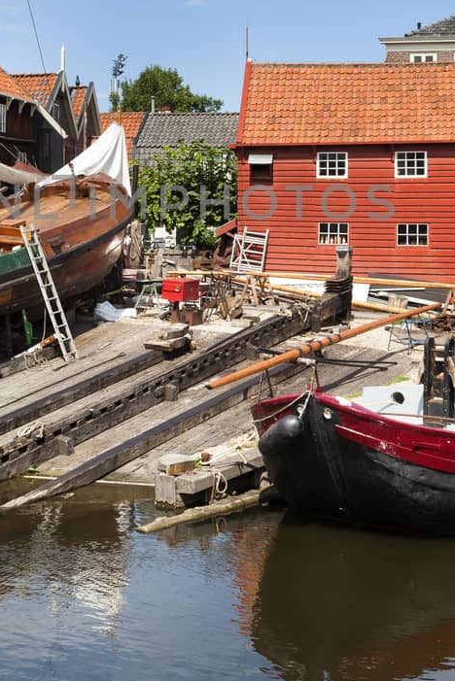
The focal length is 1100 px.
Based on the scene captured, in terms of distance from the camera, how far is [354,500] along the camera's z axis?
1633 cm

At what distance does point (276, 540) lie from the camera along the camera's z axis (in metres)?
16.3

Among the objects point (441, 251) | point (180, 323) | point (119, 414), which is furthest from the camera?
point (441, 251)

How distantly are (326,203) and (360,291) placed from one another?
15.8ft

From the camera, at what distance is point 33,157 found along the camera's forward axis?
3897 centimetres

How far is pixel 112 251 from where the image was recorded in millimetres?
27777

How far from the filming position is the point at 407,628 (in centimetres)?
1352

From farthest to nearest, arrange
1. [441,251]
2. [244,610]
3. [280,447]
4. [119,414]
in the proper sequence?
[441,251] > [119,414] > [280,447] > [244,610]

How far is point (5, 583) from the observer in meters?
14.1

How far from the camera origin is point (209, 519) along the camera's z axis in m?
17.0

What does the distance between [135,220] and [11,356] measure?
12628 millimetres

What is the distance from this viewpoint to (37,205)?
1091 inches

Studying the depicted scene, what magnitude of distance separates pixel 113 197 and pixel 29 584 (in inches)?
615

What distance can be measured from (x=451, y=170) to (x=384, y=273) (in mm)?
3804

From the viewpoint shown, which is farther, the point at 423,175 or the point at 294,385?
the point at 423,175

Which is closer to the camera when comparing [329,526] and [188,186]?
[329,526]

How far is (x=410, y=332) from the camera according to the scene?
2464cm

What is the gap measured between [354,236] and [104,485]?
61.3ft

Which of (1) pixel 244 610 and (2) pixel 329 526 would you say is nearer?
(1) pixel 244 610

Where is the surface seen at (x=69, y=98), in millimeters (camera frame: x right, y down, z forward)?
(-6008, -9195, 41107)

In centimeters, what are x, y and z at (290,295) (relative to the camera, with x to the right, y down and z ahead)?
(153, -112, 2734)

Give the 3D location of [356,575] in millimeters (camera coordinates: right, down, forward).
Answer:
(1676, 3046, 15160)

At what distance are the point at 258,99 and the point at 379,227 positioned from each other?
607 centimetres
